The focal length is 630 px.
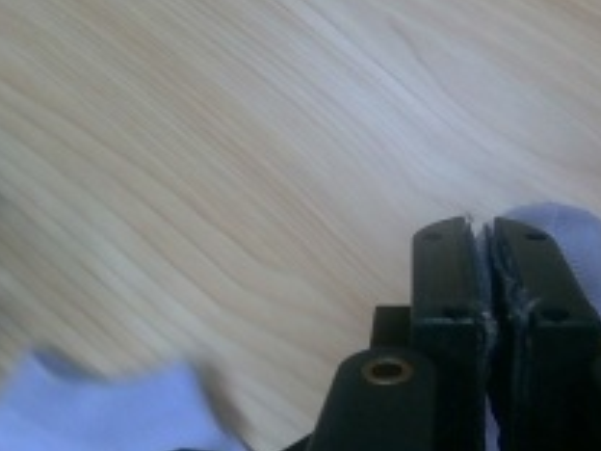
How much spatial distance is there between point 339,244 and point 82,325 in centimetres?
8.8

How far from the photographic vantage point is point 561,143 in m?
0.20

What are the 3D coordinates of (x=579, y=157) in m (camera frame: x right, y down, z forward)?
(0.094, -0.023, 0.200)

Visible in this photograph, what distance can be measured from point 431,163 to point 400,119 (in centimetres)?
2.0

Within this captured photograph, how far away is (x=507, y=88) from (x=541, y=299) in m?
0.15

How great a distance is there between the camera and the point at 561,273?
0.275 ft

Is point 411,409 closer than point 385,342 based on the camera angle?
Yes

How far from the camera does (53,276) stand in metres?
0.23

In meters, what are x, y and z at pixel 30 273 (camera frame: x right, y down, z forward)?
(-0.089, 0.016, 0.230)

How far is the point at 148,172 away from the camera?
0.765 ft

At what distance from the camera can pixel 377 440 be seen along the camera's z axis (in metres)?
0.06

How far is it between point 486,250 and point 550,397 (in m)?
0.04

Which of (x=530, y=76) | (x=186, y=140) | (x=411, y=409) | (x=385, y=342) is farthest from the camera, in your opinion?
(x=186, y=140)

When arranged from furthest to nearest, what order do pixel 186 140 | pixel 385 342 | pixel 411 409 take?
pixel 186 140 > pixel 385 342 > pixel 411 409

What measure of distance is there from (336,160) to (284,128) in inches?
0.90

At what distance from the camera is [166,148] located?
0.23 meters

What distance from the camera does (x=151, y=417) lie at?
192mm

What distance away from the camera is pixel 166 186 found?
0.753ft

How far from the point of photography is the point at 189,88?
241 mm

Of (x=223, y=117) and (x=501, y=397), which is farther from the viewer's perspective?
(x=223, y=117)

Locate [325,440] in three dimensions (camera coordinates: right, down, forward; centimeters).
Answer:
(0.3, 2.1, 6.1)

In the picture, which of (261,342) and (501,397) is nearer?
(501,397)

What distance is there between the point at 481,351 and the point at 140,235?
16.9 cm
